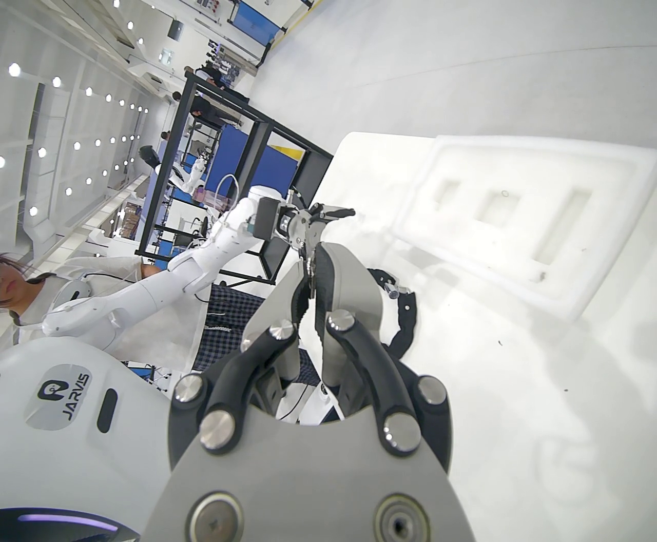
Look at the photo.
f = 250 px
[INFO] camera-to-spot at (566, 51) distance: 81.0 centimetres
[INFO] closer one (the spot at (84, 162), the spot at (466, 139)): the spot at (466, 139)
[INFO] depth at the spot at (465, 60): 119.1 centimetres
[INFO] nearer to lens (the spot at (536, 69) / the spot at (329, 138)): the spot at (536, 69)
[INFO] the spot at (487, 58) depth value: 109.0 centimetres
